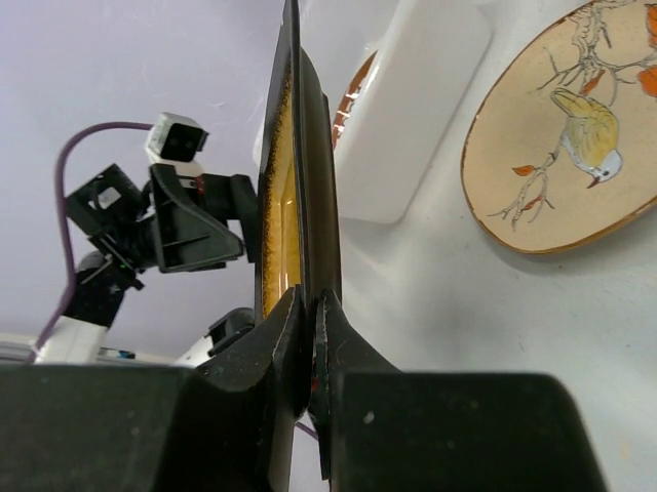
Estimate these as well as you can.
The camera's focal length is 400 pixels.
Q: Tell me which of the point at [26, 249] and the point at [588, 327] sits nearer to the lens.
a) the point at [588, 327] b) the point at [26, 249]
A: a) the point at [588, 327]
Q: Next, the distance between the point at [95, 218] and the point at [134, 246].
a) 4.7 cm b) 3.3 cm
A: a) 4.7 cm
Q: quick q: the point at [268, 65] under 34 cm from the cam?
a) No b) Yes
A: a) No
